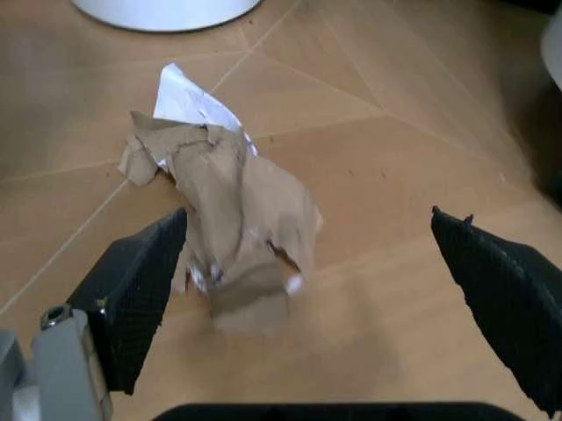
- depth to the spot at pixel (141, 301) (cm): 8
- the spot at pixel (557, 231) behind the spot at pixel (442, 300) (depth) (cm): 5
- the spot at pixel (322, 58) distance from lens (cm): 42
